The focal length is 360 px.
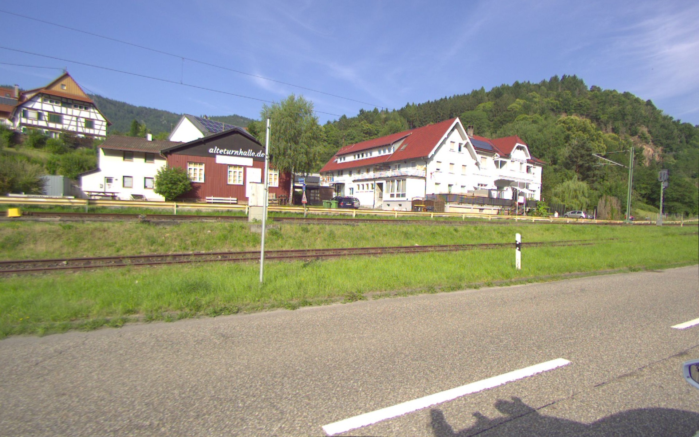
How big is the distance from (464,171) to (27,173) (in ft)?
148

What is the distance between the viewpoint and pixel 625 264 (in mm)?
12498

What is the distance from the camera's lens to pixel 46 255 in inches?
380

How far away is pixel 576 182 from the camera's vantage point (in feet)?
256

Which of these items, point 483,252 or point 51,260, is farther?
point 483,252

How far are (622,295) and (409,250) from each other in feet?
20.4

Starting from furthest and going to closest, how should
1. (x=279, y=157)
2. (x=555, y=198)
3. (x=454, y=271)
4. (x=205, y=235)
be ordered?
(x=555, y=198)
(x=279, y=157)
(x=205, y=235)
(x=454, y=271)

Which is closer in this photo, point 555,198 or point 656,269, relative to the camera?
point 656,269

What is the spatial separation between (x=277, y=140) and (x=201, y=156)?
8.79 metres

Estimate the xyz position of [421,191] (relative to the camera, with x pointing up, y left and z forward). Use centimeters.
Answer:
(354, -843, 4396)

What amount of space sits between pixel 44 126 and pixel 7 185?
40.0m

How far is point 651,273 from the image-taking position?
10873 mm

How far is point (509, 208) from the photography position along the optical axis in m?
45.7

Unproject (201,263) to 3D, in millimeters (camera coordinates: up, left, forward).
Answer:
(-1066, 3928, 9318)

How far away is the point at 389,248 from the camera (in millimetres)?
13071

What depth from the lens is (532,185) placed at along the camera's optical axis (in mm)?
57575

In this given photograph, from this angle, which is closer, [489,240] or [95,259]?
[95,259]

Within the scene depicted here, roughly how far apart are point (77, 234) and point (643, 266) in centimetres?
1912

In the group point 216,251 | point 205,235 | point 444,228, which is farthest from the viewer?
point 444,228

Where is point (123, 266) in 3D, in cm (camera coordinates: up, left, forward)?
(-100, 534, 836)

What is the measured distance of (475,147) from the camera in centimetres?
4787

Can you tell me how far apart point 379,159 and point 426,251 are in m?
38.8

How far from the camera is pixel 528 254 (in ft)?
43.9
